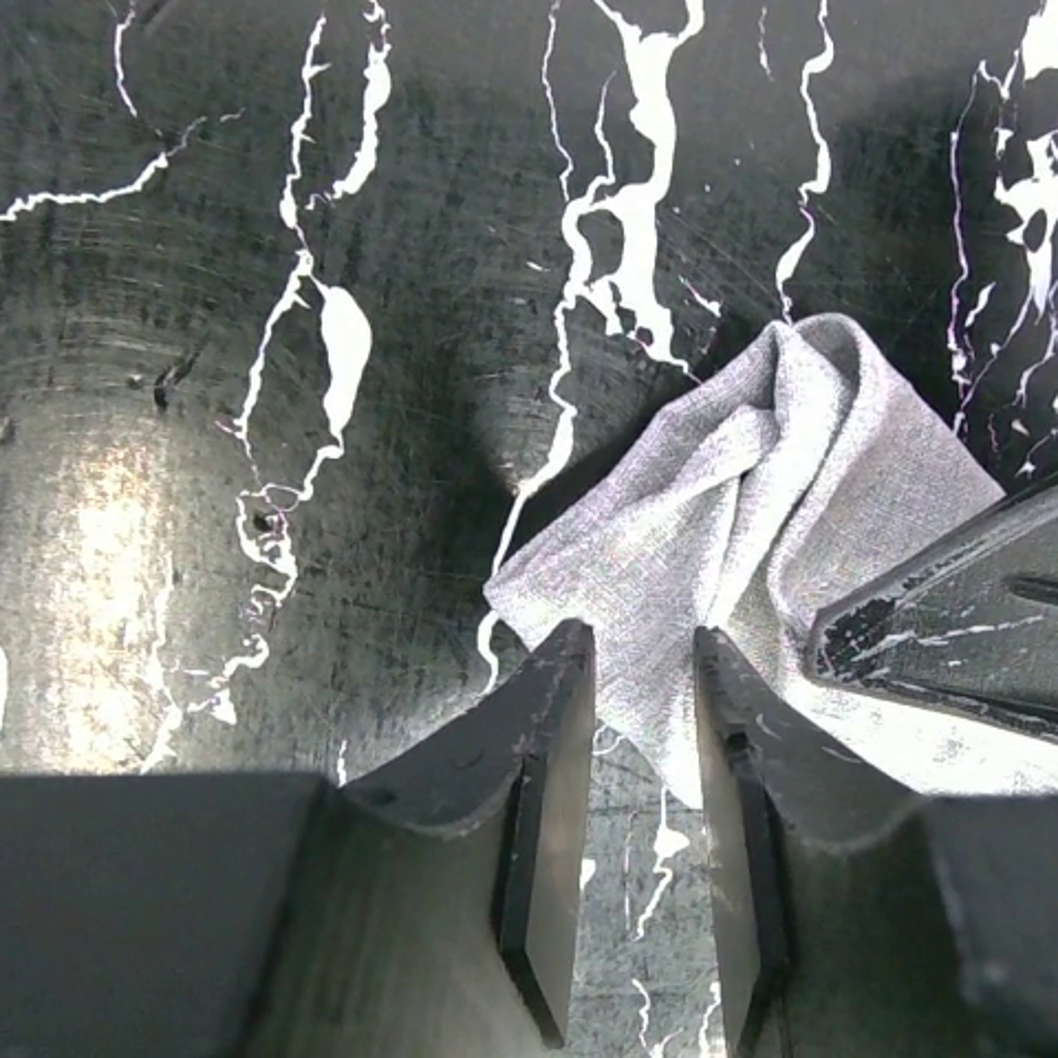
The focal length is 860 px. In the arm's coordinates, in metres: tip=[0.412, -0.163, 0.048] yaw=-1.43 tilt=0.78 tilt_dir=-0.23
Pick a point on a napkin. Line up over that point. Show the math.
Napkin: at (721, 530)
Going straight down, the gripper lands at: (609, 616)
Gap right in the image ≈ 0.021 m
Gap up in the image ≈ 0.017 m
Image right, in the arm's axes = (cos(yaw), sin(yaw)) = (cos(-1.43), sin(-1.43)) = (0.140, -0.990)
Image up, in the arm's axes = (-sin(yaw), cos(yaw)) = (0.990, 0.140)
Move = gap right × image right + gap up × image up = 0.021 × (0.140, -0.990) + 0.017 × (0.990, 0.140) = (0.020, -0.018) m
New position = tip + move = (0.412, -0.163) + (0.020, -0.018) = (0.432, -0.181) m
Length of the move = √(0.020² + (-0.018)²) = 0.027 m
Lined up before moving (within 0.02 m)? 0.027 ≥ 0.02, so no
